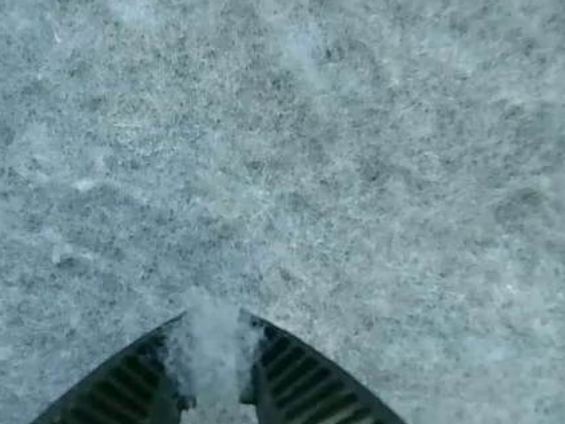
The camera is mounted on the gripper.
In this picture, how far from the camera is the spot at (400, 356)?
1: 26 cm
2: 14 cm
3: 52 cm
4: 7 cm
2

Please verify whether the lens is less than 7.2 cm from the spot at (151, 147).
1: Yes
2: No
2

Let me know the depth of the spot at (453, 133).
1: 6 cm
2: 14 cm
2

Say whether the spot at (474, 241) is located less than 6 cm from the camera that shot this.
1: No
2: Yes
1

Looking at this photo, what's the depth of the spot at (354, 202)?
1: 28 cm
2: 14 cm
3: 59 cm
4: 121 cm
2

